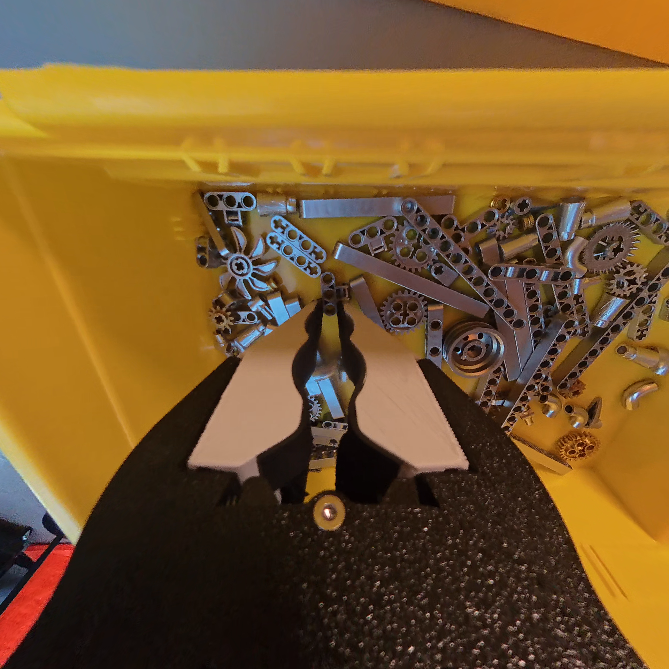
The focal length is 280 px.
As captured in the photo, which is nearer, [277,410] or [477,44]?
[277,410]

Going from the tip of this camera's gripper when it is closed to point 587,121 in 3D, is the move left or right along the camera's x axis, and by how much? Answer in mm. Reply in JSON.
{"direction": "right", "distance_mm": 34}

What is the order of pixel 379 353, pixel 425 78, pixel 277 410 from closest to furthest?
1. pixel 425 78
2. pixel 277 410
3. pixel 379 353

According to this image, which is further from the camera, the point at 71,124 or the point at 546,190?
the point at 546,190

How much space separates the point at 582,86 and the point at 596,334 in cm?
16.7

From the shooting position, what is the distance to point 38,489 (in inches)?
2.98

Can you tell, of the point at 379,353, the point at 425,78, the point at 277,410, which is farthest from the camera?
the point at 379,353

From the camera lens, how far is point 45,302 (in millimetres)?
71

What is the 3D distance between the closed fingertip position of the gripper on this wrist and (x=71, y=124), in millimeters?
119

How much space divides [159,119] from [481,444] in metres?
0.088

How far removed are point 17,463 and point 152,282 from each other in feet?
0.211

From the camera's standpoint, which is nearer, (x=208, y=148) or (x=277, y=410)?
(x=208, y=148)

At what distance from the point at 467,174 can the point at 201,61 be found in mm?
116

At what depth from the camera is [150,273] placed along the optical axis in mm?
105

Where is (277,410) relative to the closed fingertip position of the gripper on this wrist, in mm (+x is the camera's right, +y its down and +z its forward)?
(-16, 35, -75)

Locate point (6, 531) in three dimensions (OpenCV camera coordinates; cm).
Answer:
(-166.7, 99.9, 142.6)

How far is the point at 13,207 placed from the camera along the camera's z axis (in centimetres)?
6.3

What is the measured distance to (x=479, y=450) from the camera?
0.067 meters

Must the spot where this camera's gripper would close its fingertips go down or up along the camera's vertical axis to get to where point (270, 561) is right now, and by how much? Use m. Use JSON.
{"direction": "down", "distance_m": 0.051}

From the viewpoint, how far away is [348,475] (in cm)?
19.5

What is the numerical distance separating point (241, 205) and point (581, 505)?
280 millimetres

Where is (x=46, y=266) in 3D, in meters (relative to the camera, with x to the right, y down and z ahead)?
(-0.073, -0.017, 0.071)

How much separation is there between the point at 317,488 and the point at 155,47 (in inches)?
9.69

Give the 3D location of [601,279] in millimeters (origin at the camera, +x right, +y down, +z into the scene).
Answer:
(134, -28, 141)

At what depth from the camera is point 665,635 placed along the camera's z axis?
0.458ft

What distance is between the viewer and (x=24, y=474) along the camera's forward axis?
73 mm

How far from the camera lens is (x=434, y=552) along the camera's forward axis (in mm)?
47
